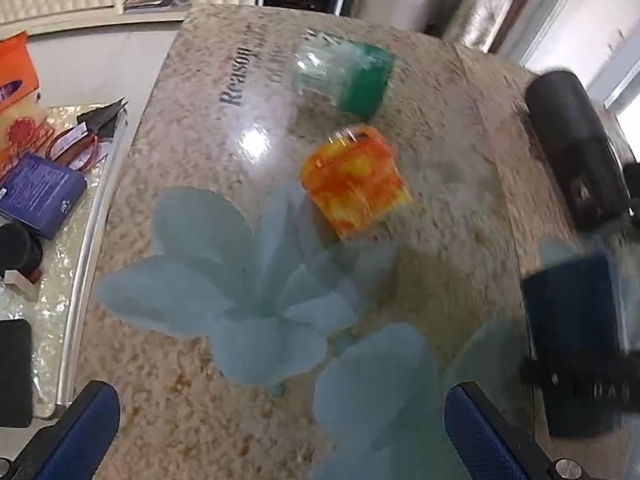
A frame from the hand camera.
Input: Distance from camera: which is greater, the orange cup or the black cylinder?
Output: the black cylinder
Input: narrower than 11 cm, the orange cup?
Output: yes
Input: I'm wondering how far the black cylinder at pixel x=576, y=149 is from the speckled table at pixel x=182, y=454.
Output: 43.9 cm
